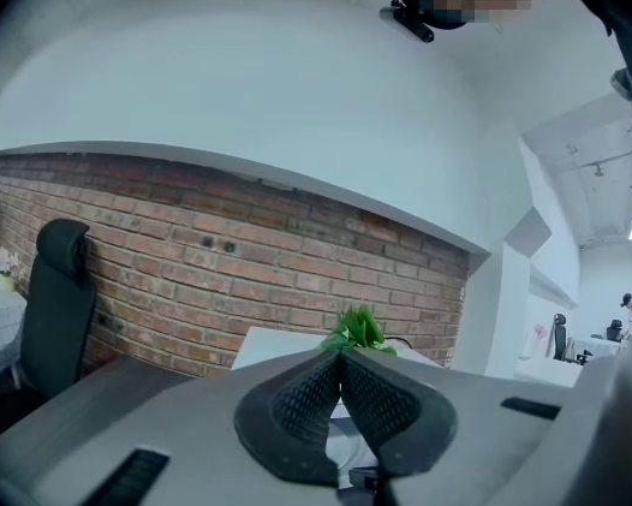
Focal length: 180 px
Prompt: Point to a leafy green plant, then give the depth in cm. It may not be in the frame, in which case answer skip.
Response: 358,329, 28.7 centimeters

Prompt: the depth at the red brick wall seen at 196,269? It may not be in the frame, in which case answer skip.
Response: 50.8 centimeters.

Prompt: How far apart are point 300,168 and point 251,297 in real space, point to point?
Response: 39.4 centimeters.

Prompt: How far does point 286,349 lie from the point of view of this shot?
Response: 33.0 centimeters.

